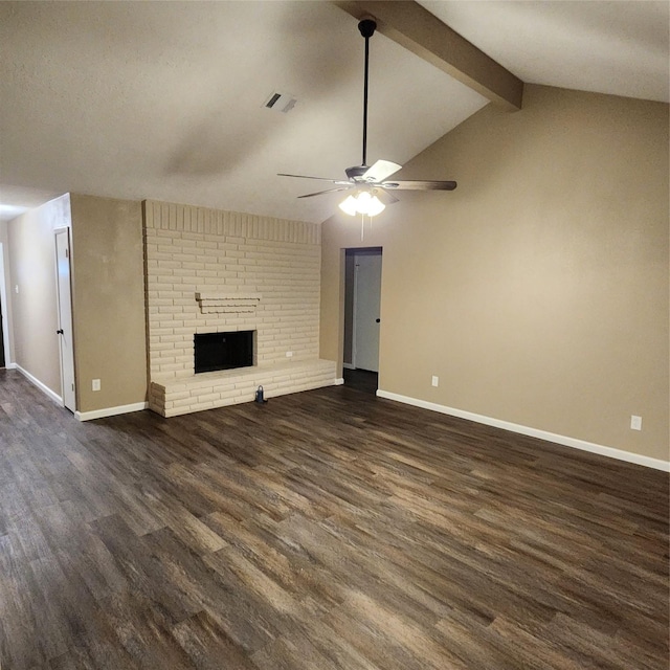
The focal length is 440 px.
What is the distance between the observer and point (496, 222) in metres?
4.46

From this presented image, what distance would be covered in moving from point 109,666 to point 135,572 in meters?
0.58

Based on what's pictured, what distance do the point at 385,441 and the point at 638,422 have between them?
2.14 meters

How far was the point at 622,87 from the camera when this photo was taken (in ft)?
10.9

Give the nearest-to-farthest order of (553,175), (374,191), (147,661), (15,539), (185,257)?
(147,661) → (15,539) → (374,191) → (553,175) → (185,257)

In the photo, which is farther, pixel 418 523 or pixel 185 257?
pixel 185 257

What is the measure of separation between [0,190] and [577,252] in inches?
219

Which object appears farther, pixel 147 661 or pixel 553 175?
pixel 553 175

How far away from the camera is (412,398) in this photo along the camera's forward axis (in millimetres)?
5352

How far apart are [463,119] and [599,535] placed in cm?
401

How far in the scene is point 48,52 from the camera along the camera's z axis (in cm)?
267

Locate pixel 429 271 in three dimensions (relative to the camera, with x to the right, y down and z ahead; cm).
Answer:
(110, -73, 506)

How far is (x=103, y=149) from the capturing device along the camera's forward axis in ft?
12.1

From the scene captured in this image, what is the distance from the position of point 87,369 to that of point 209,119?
9.16 feet

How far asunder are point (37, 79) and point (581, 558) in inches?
173

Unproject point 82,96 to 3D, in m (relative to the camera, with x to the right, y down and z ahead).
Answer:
(-1.77, -1.67, 3.07)

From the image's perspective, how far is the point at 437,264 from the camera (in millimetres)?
4984

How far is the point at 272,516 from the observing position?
2.79 m

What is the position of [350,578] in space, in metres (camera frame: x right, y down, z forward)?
(0.08, 1.24, 2.22)

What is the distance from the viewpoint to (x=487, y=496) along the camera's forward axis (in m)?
3.09

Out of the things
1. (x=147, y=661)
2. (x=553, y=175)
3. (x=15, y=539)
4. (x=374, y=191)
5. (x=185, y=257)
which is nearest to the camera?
(x=147, y=661)

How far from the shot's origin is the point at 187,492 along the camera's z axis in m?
3.07

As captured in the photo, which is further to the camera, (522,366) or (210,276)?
(210,276)
